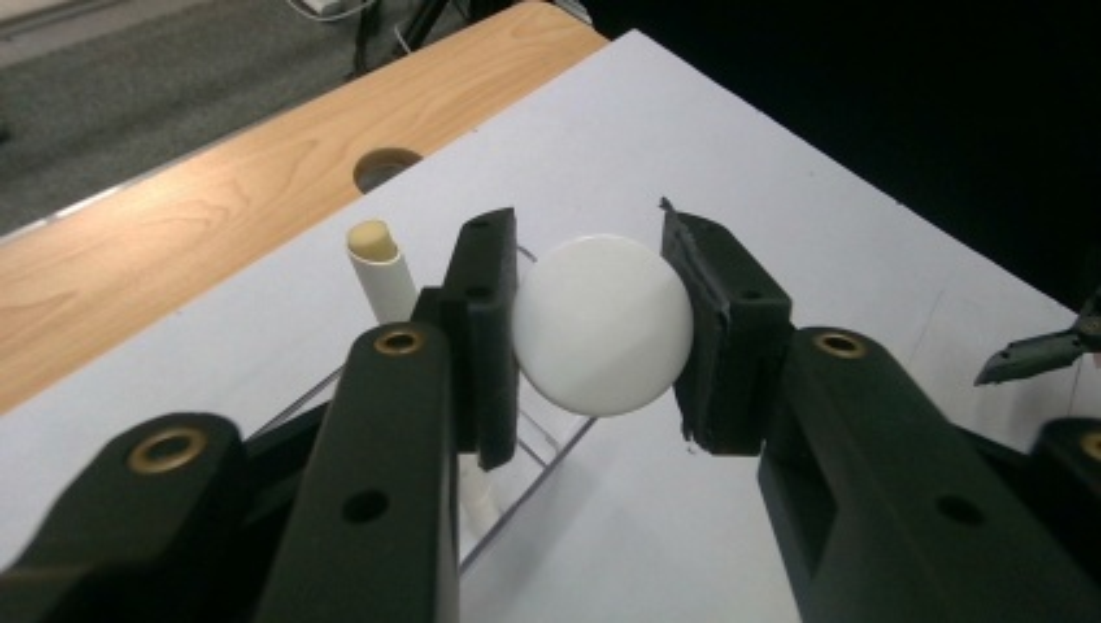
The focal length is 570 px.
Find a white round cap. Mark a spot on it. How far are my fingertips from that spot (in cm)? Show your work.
Where the fingertips would meet: pixel (575, 287), depth ≈ 10.8 cm
White round cap: pixel (601, 307), depth ≈ 9.6 cm
Ahead = object depth - fingertip depth = 9.6 - 10.8 = -1.2 cm
Right of the fingertips ≈ 0.4 cm
Down from the fingertips ≈ 0.4 cm
Straight-line distance = √(ahead² + right² + down²) = √((-1.2)² + 0.4² + 0.4²) = 1.3 cm
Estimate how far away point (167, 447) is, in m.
0.061
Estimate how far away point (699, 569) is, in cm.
24.4
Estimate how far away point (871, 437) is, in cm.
6.2
